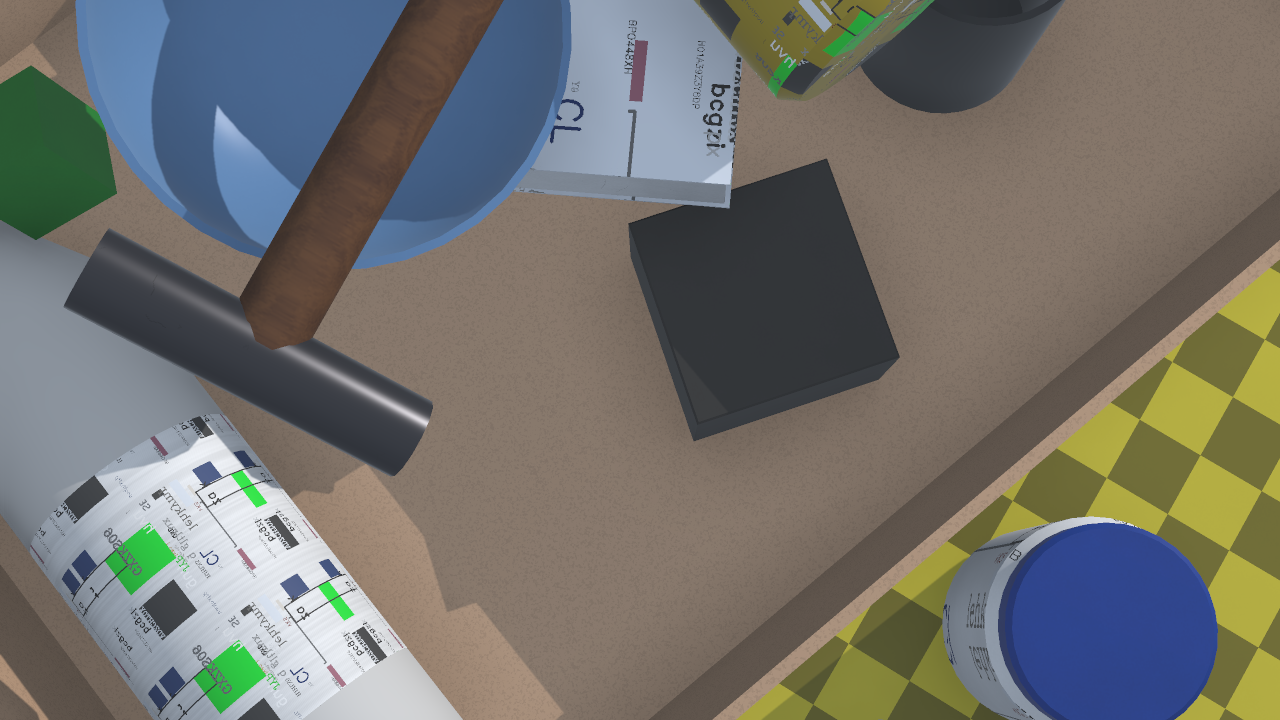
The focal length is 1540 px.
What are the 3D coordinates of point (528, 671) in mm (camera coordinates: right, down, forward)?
(-45, 126, 624)

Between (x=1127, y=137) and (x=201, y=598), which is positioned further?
(x=1127, y=137)

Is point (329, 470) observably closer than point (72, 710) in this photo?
No

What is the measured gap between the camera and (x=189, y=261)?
25.69 inches

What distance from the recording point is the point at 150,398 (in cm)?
56.7

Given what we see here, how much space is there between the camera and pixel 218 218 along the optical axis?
0.512 m

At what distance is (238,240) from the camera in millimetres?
498

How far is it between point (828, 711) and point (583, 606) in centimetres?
10.8

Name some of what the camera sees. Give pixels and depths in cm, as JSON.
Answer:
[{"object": "cube", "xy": [49, 155], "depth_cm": 55.8}, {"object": "hammer", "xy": [305, 261], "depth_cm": 46.0}]

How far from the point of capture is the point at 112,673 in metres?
0.625

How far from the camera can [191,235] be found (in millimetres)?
654

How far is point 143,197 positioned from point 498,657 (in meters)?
0.248

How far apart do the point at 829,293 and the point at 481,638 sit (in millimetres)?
199

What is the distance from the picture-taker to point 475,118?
1.827ft

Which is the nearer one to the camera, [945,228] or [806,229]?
[806,229]

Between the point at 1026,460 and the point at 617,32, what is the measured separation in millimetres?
243

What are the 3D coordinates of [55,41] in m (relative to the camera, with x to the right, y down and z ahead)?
(-0.254, -0.139, 0.669)

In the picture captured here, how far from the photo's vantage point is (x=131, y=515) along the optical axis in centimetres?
54.7
